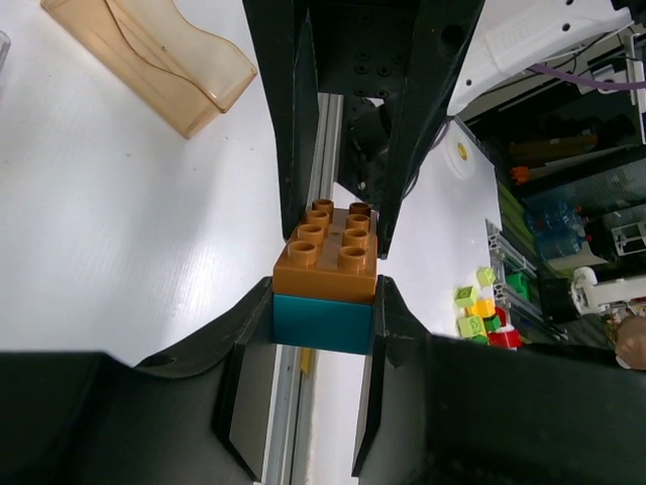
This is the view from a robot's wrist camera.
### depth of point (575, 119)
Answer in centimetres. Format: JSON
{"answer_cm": 376.7}

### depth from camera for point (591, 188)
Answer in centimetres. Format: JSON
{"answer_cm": 393.8}

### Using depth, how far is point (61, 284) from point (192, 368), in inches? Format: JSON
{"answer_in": 10.2}

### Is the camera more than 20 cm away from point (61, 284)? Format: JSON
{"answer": true}

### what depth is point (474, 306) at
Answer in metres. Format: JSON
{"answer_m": 0.718}

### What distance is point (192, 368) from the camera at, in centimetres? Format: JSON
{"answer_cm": 7.2}

